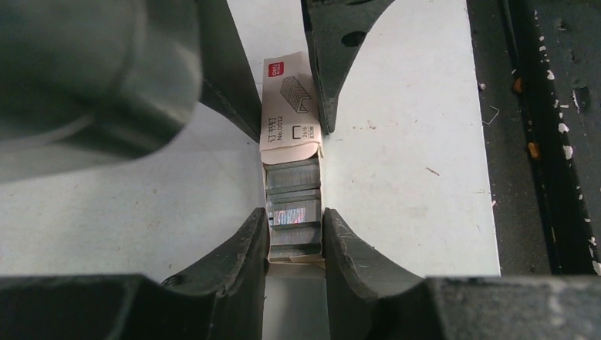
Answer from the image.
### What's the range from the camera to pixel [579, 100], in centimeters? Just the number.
16.5

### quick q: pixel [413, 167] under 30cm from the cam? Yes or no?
yes

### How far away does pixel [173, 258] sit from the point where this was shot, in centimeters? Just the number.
15.7

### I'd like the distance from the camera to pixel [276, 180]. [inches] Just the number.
6.2

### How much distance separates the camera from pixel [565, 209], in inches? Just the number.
5.9

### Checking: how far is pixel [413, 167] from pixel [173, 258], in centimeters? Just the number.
12.5

